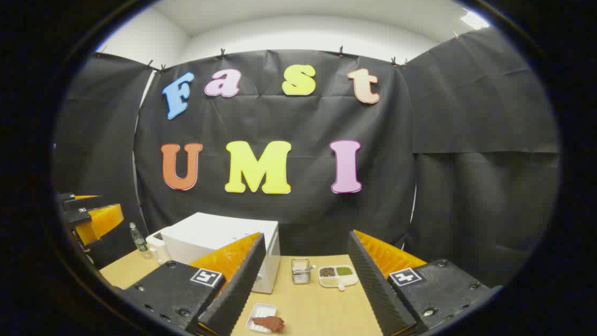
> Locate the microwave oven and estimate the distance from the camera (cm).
225,240, 49.5 centimetres
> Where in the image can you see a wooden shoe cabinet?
I'd need a view that shows the wooden shoe cabinet, and this one doesn't.
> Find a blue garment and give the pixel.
I'd need a view that shows the blue garment, and this one doesn't.
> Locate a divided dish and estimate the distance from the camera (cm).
337,276, 56.6 centimetres
